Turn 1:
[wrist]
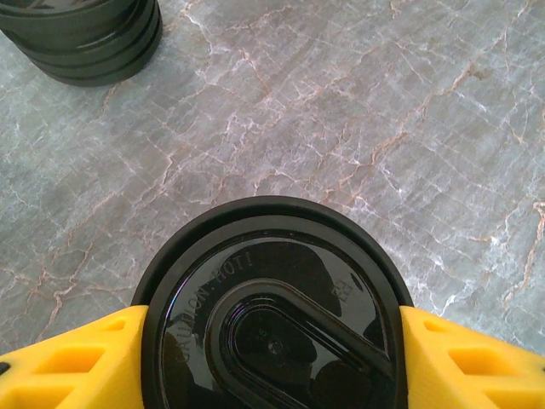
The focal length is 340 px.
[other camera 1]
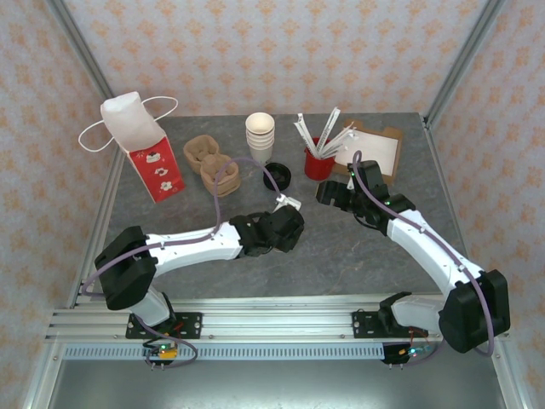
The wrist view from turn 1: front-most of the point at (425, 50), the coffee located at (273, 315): The coffee located at (273, 315)
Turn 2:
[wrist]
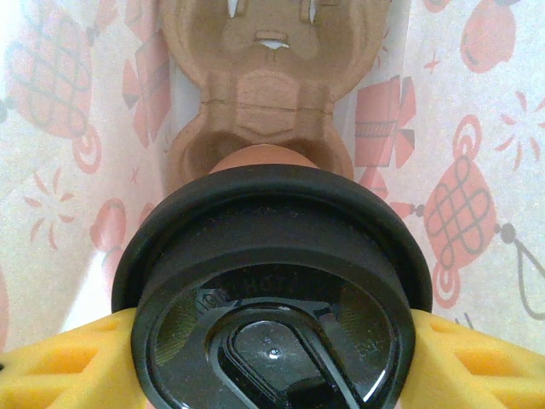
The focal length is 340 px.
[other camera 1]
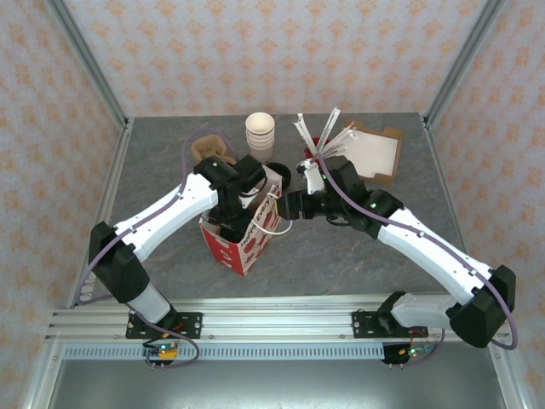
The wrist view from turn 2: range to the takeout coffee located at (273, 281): 7.2cm
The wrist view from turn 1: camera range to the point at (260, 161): 21.1cm
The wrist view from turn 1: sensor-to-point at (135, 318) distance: 8.5cm
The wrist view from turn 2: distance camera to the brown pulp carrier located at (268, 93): 20.2cm
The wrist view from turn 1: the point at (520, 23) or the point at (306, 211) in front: The point at (306, 211)
